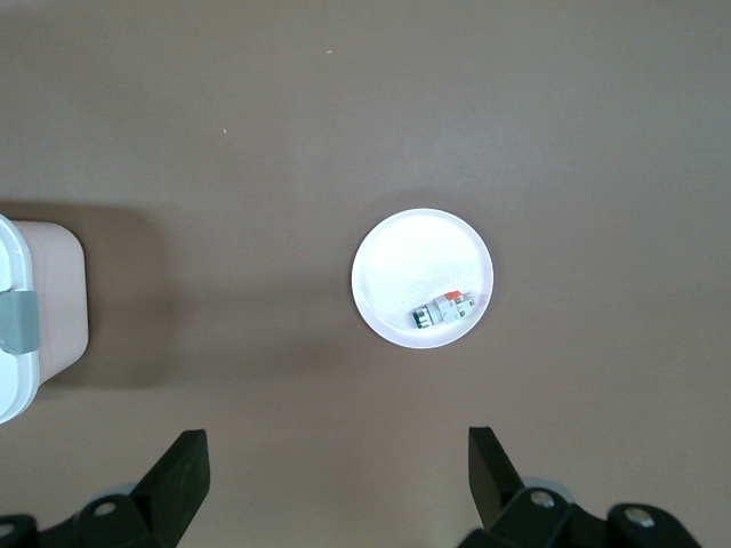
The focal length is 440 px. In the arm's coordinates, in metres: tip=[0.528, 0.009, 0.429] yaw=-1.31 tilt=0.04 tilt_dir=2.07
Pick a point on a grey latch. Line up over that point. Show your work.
Grey latch: at (18, 305)
Where the gripper would land: (368, 280)
Error right in the image ≈ -0.352 m
Error up in the image ≈ 0.000 m
Image right, in the arm's axes = (cos(yaw), sin(yaw)) = (cos(-1.31), sin(-1.31)) = (0.258, -0.966)
Image up, in the arm's axes = (-sin(yaw), cos(yaw)) = (0.966, 0.258)
Move = error right * image right + error up * image up = -0.352 * (0.258, -0.966) + 0.000 * (0.966, 0.258) = (-0.091, 0.340) m
New position = tip + move = (0.528, 0.009) + (-0.091, 0.340) = (0.437, 0.349) m
Length of the move = sqrt((-0.091)^2 + 0.340^2) = 0.352 m
Lined up before the move (within 0.02 m)? 0.352 >= 0.02, so no
